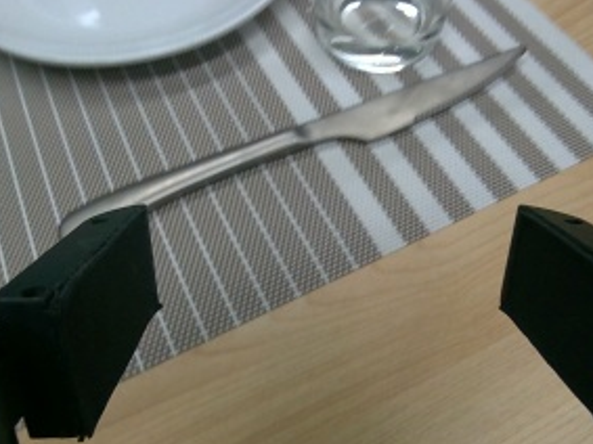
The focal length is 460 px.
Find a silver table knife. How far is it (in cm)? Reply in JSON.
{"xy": [367, 122], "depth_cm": 20.7}
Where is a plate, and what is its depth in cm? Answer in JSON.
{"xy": [82, 32], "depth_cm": 24.1}
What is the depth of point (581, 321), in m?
0.080
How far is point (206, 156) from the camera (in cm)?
20.7
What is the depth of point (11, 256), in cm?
18.8
